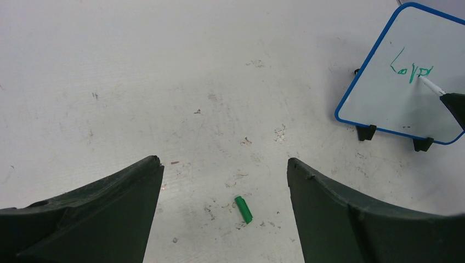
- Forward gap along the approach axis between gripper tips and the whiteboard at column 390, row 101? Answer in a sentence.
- I'd say 9.6 inches.
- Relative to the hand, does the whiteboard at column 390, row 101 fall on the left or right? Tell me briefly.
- Going by the photo, right.
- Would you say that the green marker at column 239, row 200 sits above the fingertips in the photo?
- No.
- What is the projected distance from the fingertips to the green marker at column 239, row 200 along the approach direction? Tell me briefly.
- Approx. 2.9 inches.
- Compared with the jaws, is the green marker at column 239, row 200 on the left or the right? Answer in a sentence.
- That's right.
